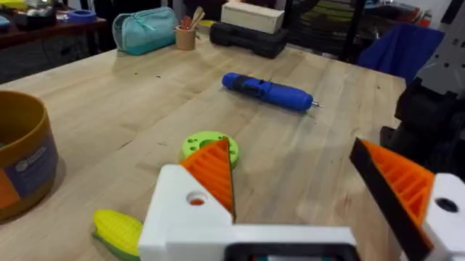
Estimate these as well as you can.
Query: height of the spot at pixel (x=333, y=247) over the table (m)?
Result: 0.222 meters.
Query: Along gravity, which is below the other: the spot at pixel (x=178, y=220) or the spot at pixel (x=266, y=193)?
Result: The spot at pixel (x=266, y=193).
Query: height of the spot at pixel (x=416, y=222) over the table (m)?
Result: 0.213 meters.
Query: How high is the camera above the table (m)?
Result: 0.279 meters.
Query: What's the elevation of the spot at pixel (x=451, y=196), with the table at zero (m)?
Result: 0.218 meters.
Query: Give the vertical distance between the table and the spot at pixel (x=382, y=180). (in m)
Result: 0.207 meters.
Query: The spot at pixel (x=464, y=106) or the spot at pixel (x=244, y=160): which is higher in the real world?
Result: The spot at pixel (x=464, y=106).
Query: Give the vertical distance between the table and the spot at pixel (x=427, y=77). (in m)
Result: 0.168 meters.
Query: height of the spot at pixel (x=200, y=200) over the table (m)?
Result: 0.206 meters.
